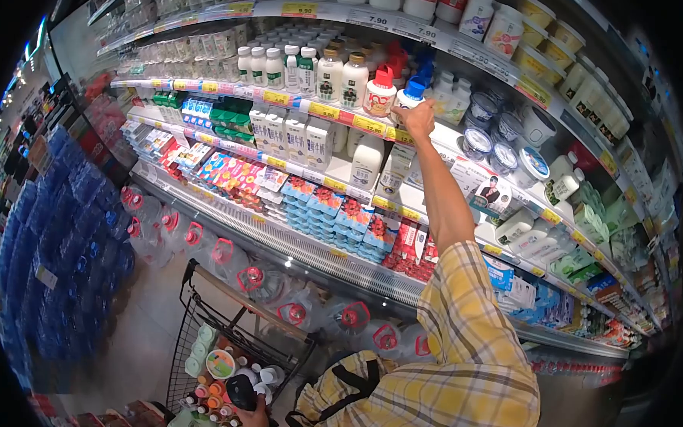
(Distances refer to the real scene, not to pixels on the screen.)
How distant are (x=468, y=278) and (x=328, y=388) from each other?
406 millimetres

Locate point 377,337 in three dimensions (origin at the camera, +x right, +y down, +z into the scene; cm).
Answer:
(17.2, 59.3, 99.9)

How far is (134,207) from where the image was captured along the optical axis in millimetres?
1164

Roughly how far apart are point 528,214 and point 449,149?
1.466ft

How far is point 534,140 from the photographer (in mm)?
504

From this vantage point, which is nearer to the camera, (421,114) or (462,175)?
(421,114)

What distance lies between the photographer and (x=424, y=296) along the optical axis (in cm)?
31.3

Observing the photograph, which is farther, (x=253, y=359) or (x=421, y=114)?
(x=253, y=359)

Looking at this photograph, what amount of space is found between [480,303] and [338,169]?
2.471 feet

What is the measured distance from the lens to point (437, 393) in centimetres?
17.3

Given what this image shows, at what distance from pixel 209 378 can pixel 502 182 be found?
4.037 feet

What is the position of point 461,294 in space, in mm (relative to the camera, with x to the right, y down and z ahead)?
(140, 93, 235)

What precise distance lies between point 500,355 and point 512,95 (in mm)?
885

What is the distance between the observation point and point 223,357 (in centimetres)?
64.5

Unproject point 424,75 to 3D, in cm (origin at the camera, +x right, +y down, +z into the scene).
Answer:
(21.7, -36.8, 51.4)

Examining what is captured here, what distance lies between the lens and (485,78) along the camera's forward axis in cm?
62.1

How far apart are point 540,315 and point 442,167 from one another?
1438mm

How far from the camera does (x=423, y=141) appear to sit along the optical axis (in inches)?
17.33

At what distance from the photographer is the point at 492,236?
33.73 inches

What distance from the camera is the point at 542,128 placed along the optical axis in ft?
1.512

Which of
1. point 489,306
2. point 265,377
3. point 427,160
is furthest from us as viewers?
point 265,377

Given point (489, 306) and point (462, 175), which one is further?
point (462, 175)

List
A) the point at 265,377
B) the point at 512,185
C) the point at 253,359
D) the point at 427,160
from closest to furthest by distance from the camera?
the point at 427,160 → the point at 512,185 → the point at 265,377 → the point at 253,359
